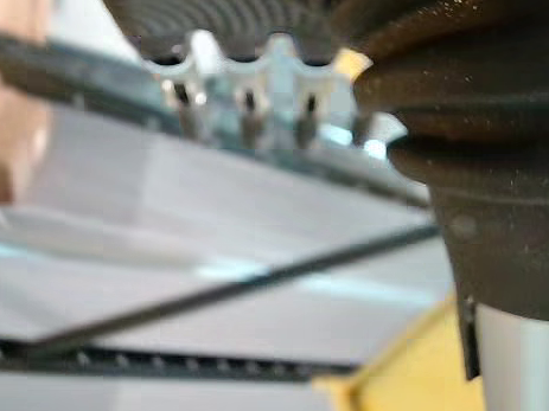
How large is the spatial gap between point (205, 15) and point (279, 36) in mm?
25

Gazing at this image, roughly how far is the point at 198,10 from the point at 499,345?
11.0 centimetres

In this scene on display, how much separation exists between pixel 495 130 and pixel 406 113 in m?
0.017

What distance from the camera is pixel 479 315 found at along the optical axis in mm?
94

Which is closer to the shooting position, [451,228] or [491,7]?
[491,7]

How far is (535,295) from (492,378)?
0.096 ft

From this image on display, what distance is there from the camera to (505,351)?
87mm

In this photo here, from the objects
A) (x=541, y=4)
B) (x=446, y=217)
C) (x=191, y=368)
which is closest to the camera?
(x=541, y=4)

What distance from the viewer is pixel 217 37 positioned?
0.325 ft

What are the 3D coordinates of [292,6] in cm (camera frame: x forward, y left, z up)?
(8.2, -0.4, 4.4)

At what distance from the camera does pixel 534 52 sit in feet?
0.164

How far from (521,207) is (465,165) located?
1.5 centimetres

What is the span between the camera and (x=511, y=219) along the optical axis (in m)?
0.073

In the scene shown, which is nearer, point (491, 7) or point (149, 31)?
point (491, 7)

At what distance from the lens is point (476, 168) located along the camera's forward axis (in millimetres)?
63

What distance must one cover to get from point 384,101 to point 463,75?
18mm

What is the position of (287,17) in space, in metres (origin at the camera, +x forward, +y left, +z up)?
(0.088, -0.003, 0.045)

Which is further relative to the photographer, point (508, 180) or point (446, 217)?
point (446, 217)

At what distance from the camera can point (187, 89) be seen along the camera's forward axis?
0.435 ft

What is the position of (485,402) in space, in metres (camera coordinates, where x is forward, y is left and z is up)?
(0.099, -0.058, -0.054)

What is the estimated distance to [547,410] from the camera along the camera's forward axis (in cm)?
8.4

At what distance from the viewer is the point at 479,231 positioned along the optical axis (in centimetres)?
7.9

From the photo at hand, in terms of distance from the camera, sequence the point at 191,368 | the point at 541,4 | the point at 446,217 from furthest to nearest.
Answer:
the point at 191,368 > the point at 446,217 > the point at 541,4
